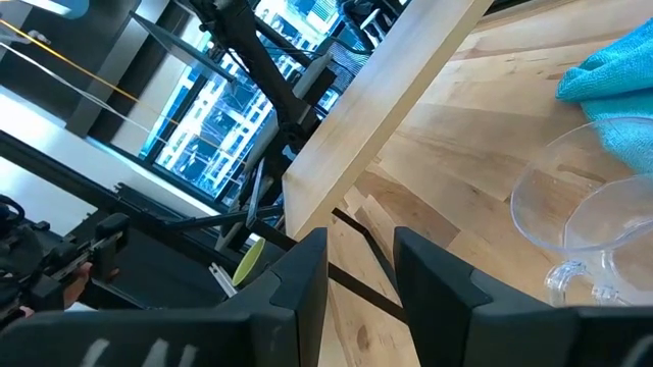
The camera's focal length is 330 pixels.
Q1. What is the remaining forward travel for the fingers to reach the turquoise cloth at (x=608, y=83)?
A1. 0.164 m

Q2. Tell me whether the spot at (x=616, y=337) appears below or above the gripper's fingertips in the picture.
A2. below

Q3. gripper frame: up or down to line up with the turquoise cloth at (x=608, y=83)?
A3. up

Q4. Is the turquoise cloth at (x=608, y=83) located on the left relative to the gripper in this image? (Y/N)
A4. N

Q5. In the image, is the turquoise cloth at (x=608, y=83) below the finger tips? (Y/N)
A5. N

